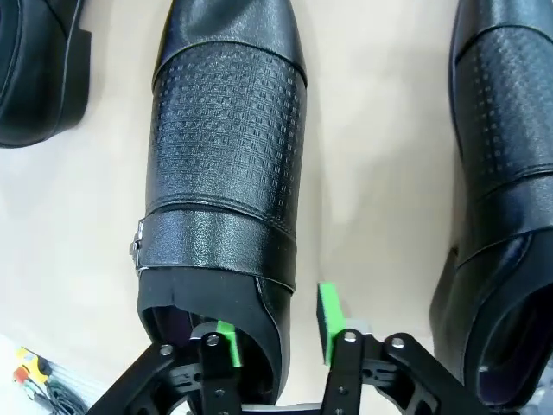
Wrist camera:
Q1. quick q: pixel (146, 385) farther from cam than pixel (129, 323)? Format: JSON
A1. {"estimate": false}

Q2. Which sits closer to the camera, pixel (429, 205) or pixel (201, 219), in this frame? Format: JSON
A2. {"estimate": "pixel (201, 219)"}

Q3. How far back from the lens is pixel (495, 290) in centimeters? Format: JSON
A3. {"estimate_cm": 10.3}

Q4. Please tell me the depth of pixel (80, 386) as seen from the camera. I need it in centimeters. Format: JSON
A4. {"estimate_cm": 57.5}

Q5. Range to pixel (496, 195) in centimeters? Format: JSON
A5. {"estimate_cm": 11.1}

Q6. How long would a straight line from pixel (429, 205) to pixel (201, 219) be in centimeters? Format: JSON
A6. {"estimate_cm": 13.7}

